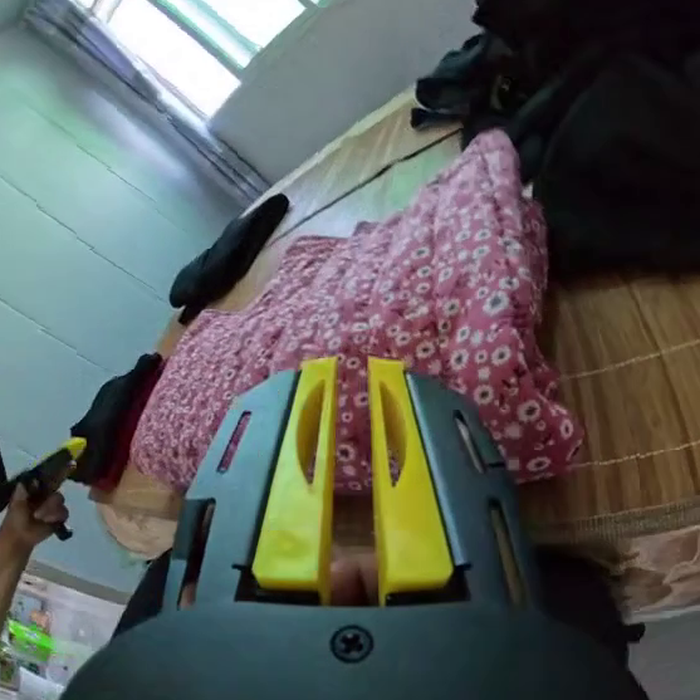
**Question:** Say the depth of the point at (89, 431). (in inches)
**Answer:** 39.6

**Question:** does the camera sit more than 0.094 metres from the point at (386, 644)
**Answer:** no

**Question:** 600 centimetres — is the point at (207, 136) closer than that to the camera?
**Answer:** yes

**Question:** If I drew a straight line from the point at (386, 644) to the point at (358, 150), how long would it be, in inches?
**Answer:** 54.2

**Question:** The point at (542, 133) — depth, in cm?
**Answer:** 38.6

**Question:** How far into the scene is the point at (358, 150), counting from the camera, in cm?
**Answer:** 117.9

